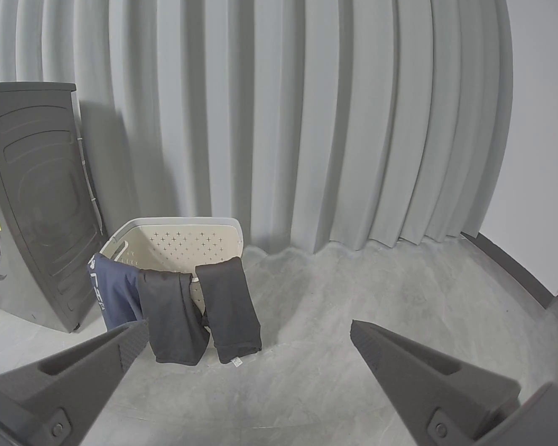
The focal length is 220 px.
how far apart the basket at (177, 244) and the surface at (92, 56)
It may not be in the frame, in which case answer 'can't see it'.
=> 34.8 inches.
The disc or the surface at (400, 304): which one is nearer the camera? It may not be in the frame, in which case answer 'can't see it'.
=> can't see it
